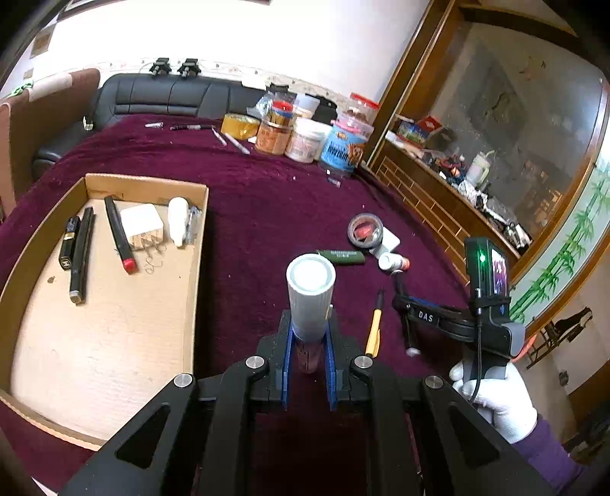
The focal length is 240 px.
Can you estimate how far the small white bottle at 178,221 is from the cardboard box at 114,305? About 0.122 metres apart.
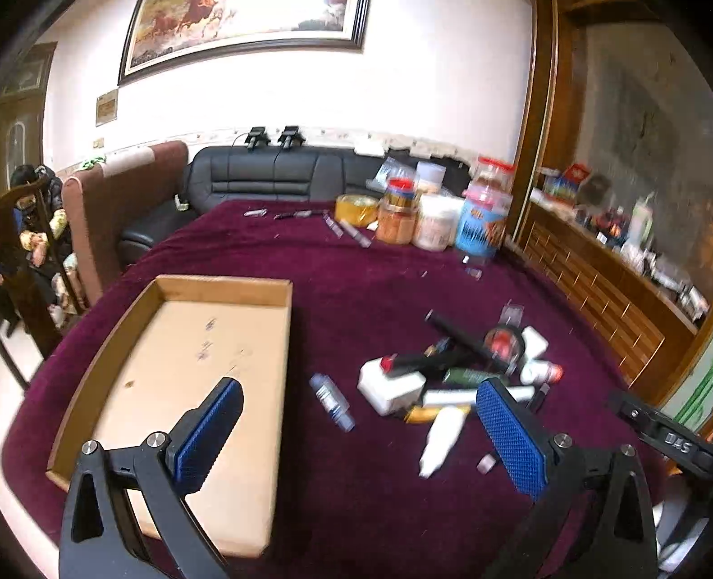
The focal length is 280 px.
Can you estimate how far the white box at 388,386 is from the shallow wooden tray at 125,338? About 0.302 metres apart.
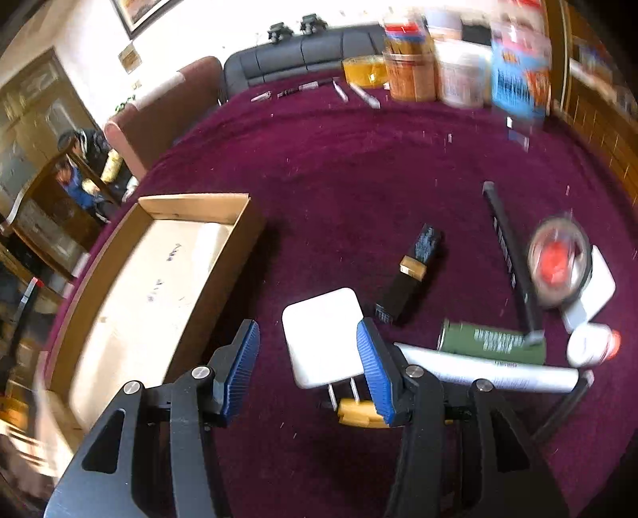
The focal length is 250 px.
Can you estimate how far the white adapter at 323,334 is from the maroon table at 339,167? About 0.182 metres apart.
